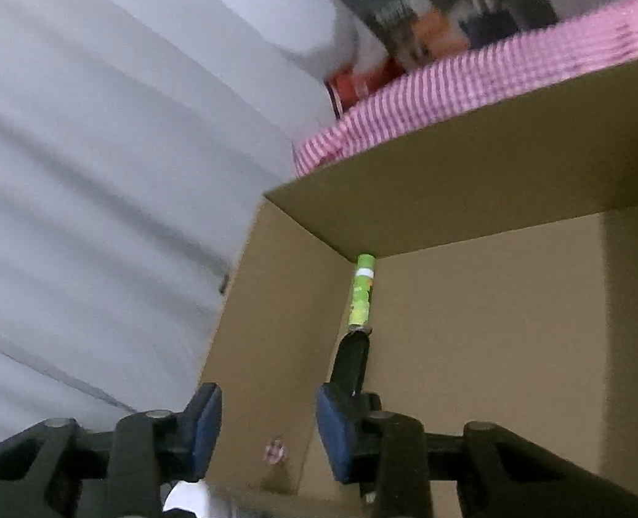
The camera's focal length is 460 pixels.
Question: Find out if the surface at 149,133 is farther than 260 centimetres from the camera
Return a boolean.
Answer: False

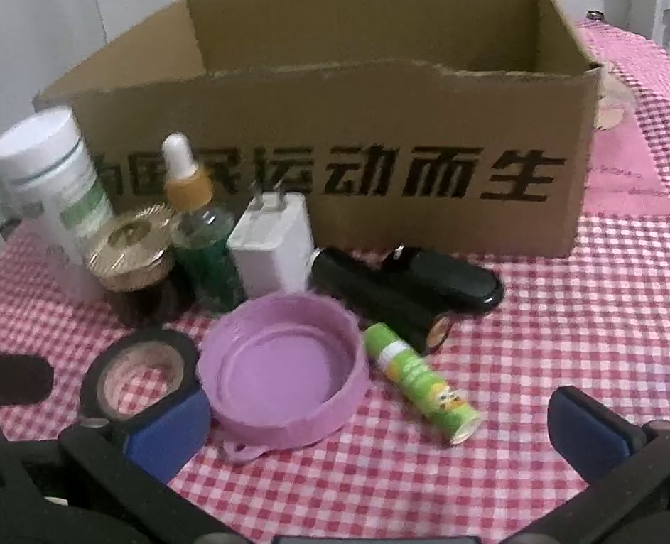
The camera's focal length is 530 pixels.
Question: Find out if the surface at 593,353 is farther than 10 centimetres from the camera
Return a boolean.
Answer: True

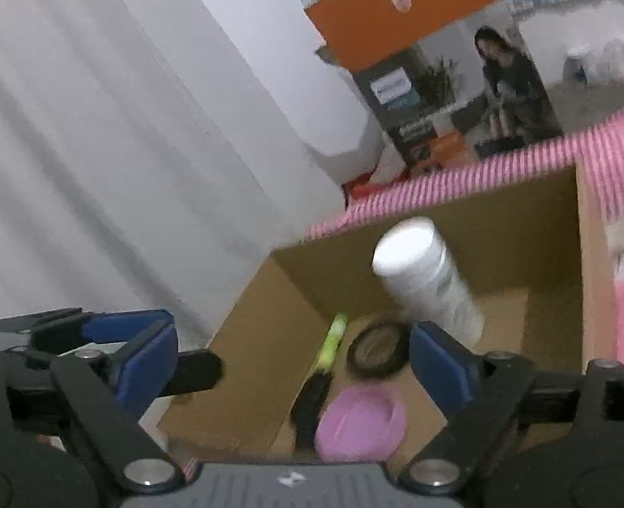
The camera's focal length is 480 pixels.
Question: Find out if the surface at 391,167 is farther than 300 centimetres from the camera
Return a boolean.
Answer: False

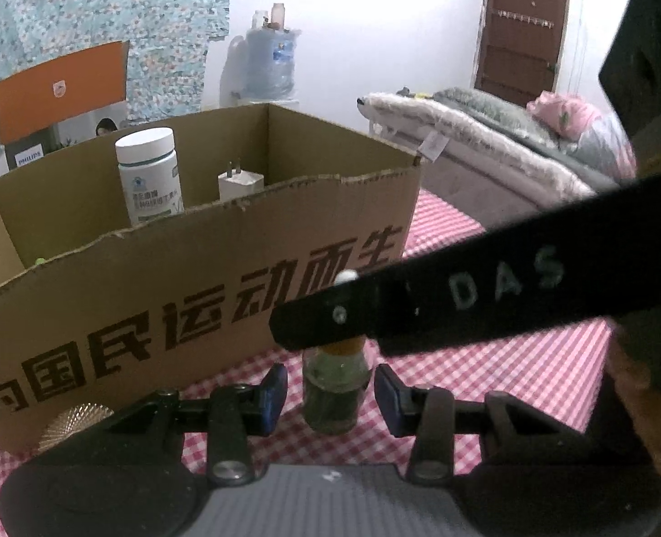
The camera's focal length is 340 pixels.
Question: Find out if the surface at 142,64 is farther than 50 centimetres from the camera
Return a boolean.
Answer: True

